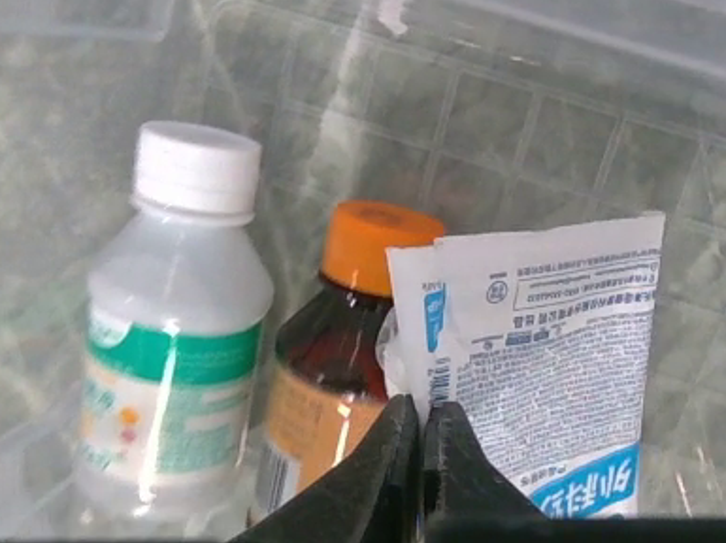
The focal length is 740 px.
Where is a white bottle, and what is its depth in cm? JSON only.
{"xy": [181, 283], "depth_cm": 17.8}
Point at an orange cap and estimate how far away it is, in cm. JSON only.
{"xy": [364, 227], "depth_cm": 17.6}
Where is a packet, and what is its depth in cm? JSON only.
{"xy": [525, 327], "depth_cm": 16.2}
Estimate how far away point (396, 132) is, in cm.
19.9
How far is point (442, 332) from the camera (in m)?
0.147
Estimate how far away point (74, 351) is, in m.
0.236
